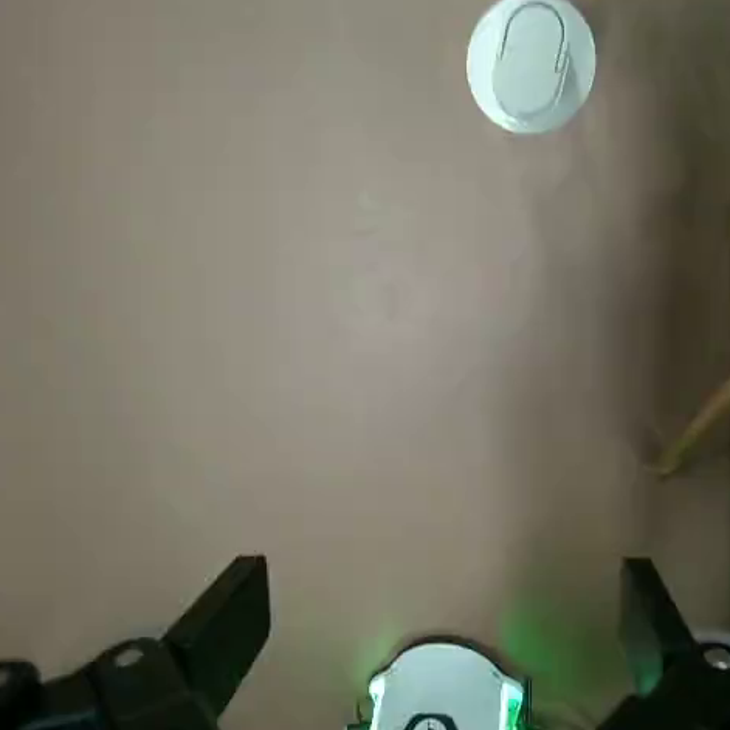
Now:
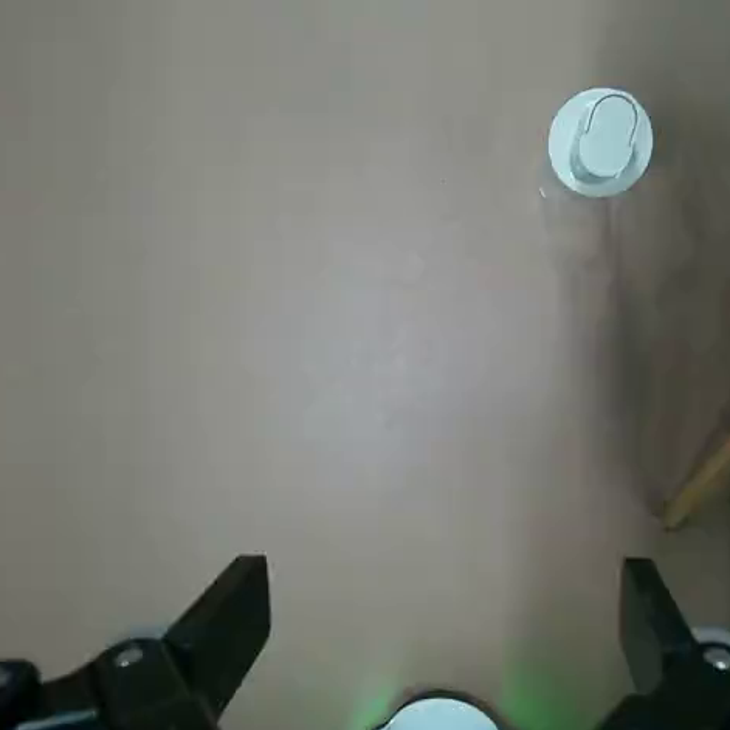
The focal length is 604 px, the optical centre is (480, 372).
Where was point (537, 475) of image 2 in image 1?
[520, 426]
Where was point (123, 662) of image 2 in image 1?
on the gripper
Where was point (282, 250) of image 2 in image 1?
[224, 201]
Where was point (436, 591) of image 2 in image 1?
[426, 544]
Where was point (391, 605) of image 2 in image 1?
[382, 558]
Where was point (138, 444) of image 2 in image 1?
[108, 413]
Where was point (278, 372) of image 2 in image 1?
[238, 333]
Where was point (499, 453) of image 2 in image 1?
[479, 405]
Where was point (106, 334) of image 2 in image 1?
[55, 302]
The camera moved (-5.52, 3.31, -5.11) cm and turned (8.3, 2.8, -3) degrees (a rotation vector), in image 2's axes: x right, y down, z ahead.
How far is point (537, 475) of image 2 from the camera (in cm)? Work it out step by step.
In image 1: (520, 426)
Lens distortion: small
Without the rotation = (520, 426) rotated by (-8.3, -2.8, 3) degrees = (486, 517)
Parallax in x = 486 - 537 = -51 px
Pixels from centre = 486 - 480 = 6 px
Depth = (focal length * move right - pixels from centre * move ahead) / parallax = (604 * (-5.52) - 6 * (-5.11)) / (-51) = (-3334.08 - (-30.66)) / (-51) = -3303.42 / (-51) = 64.8 cm
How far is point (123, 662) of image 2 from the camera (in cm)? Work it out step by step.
In image 1: it moves with the camera, so can't triangulate
Estimated depth ≈ 9.5 cm
